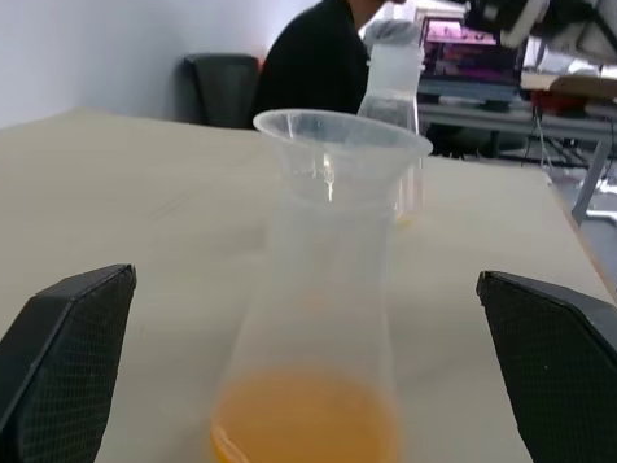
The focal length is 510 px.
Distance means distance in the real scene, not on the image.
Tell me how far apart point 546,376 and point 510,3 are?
333 mm

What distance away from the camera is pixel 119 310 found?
0.089 metres

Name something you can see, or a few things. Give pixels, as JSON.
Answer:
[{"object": "funnel", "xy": [338, 149]}, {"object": "orange liquid", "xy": [306, 441]}]

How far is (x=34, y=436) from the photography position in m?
0.057

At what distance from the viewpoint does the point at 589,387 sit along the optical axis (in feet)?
0.225

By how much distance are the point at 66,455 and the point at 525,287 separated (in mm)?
77

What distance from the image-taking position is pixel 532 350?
8.3 cm

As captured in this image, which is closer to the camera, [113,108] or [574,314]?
[574,314]

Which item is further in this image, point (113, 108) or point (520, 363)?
point (113, 108)

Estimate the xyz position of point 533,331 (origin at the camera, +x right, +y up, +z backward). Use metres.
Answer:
(0.036, -0.016, -0.084)

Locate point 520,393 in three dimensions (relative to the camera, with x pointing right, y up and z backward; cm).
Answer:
(3.5, -2.7, -8.4)

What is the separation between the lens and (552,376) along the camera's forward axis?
0.250ft

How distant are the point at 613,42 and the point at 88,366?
40.7 cm

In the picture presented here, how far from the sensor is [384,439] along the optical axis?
23.2 cm

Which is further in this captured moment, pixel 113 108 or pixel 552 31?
pixel 113 108

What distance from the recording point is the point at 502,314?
0.095 metres

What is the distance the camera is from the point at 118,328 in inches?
3.49
